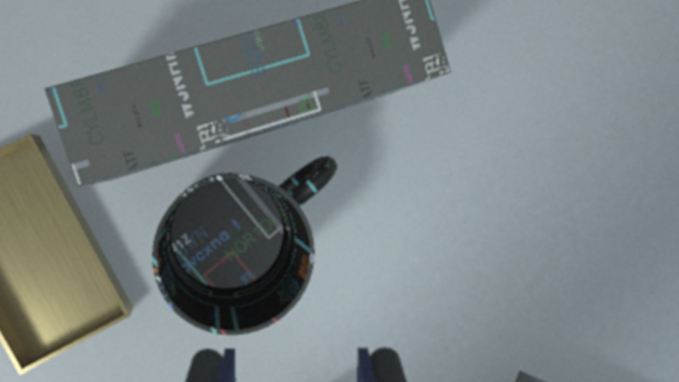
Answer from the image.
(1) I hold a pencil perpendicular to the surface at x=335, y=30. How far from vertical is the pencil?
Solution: Around 0°
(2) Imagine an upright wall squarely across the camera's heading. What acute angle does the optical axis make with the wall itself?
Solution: Around 12°
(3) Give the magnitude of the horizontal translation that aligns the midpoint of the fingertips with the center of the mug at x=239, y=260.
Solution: Around 3 millimeters
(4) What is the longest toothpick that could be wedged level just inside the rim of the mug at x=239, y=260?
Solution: Around 71 millimeters
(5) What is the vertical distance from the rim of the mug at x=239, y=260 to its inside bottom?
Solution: Around 97 millimeters
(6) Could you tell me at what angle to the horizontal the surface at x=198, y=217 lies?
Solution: Around 0°
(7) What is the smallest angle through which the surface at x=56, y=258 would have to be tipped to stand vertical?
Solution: Around 90°
